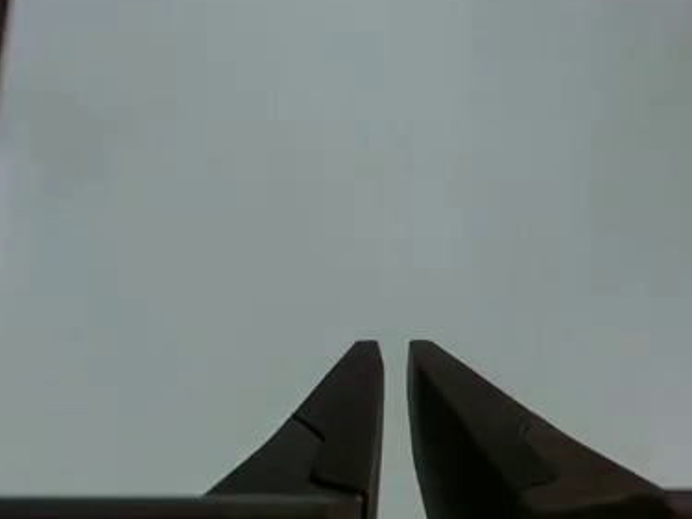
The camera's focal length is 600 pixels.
the surface at (x=334, y=135) z-depth = 27.0 cm
dist the surface at (x=213, y=325) to the surface at (x=207, y=338) = 0.6 cm
the surface at (x=211, y=65) distance to camera = 27.3 cm
nearer item, the surface at (x=207, y=338) vs the surface at (x=517, y=87) = the surface at (x=207, y=338)
